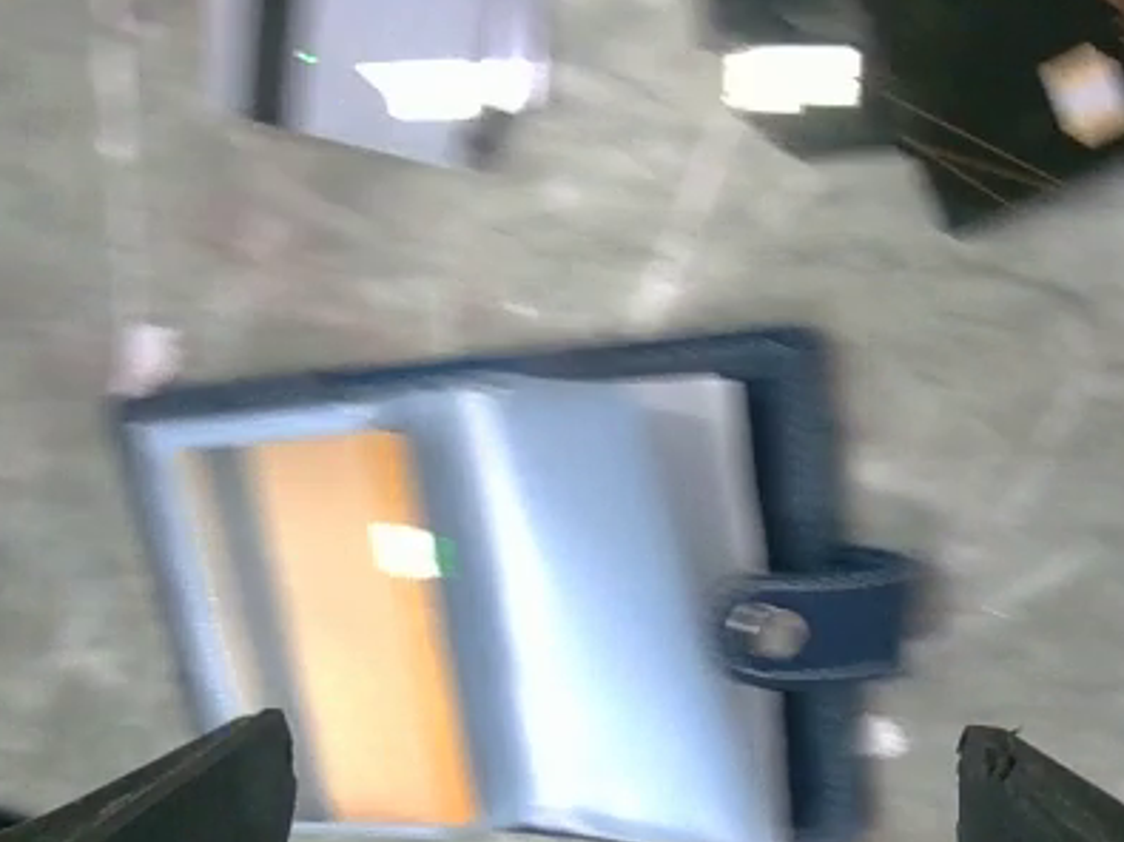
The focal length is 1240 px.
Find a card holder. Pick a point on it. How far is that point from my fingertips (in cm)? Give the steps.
Where the fingertips would meet: at (614, 749), depth ≈ 14.9 cm
Card holder: at (510, 564), depth ≈ 24.5 cm
Forward = object depth - fingertip depth = 24.5 - 14.9 = 9.6 cm
Right of the fingertips ≈ -2.4 cm
Down from the fingertips ≈ -2.5 cm
Distance = sqrt(forward^2 + right^2 + down^2) = sqrt(9.6^2 + (-2.4)^2 + (-2.5)^2) = 10.2 cm
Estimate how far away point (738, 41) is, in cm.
20.6
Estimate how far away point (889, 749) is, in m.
0.244
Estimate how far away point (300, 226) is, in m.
0.249
